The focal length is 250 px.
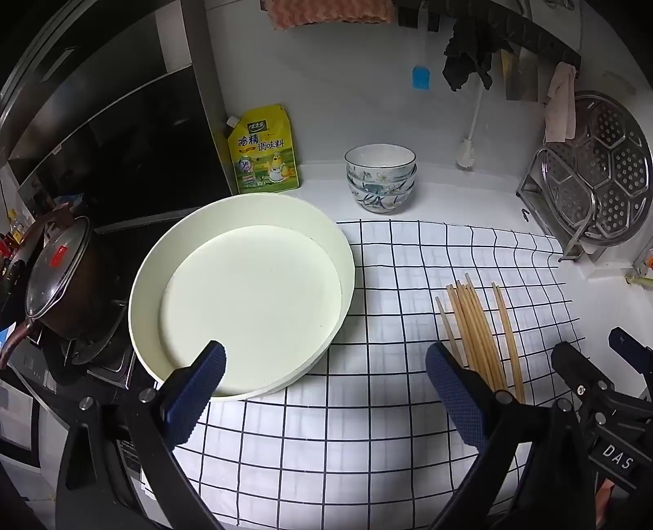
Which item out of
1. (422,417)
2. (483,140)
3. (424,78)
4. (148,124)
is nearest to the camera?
(422,417)

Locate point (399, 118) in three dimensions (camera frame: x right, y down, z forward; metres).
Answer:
(0.139, -0.292, 0.393)

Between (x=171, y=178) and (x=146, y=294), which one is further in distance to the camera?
(x=171, y=178)

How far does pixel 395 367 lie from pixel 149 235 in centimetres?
53.5

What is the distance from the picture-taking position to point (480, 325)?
29.3 centimetres

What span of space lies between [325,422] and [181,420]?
217 millimetres

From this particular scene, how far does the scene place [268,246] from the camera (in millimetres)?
364

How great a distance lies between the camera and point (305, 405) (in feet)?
0.834

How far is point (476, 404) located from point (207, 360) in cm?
9.9

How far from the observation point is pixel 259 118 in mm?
393

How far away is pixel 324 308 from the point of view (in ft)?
0.989

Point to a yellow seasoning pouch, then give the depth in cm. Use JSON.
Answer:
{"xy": [263, 151], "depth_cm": 43.2}

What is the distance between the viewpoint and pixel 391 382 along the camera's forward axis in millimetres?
265

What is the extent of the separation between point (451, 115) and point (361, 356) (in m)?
0.460

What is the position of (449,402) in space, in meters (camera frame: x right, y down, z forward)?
(0.048, 0.050, 0.079)

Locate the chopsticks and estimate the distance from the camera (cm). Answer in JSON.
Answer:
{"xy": [480, 334], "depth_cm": 28.4}

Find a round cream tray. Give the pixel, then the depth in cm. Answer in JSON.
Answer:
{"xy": [245, 302], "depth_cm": 31.0}

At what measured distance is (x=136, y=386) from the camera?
0.858 ft

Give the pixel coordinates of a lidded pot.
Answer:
(57, 277)

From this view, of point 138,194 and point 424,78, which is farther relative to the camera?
point 138,194

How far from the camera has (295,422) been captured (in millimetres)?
241
